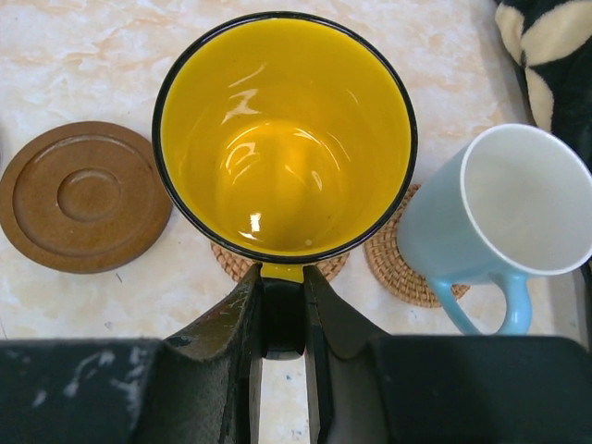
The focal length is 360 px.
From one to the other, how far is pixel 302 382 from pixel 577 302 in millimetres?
343

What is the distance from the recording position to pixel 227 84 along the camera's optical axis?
15.1 cm

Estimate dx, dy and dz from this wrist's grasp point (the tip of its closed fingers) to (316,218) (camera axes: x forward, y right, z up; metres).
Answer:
(0.021, 0.013, 0.023)

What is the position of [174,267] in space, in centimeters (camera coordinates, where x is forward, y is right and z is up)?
(24.9, -8.4, -3.0)

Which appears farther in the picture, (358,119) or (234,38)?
(358,119)

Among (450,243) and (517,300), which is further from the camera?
(450,243)

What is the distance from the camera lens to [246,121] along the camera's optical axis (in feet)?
0.563

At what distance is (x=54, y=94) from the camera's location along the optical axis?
27.1cm

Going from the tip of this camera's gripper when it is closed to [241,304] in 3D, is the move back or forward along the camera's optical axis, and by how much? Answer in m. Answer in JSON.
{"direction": "back", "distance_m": 0.048}

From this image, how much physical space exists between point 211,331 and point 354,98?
11.6 cm

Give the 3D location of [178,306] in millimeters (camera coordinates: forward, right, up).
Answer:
(243, -79, -55)

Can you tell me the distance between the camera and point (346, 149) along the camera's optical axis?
17.0 cm

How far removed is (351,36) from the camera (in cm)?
13.8

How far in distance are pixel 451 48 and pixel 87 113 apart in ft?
1.099

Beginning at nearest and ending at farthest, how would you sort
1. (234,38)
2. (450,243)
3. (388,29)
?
(234,38), (450,243), (388,29)

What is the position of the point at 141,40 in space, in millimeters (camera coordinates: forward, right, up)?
(297, -127, 153)

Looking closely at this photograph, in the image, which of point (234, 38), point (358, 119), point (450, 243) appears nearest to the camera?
point (234, 38)

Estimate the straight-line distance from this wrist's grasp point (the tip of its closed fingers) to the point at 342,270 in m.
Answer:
0.127

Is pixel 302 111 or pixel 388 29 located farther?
pixel 388 29

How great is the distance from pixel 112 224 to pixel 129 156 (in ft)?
0.165

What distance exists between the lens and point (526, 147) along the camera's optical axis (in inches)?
8.09

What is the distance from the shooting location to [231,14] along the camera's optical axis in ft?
1.053

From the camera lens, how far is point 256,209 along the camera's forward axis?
6.73 inches

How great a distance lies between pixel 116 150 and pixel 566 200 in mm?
289

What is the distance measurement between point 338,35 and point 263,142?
59 millimetres

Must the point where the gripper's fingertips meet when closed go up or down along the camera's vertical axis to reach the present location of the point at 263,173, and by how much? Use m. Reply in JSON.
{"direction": "up", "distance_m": 0.045}

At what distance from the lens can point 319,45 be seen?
0.477ft
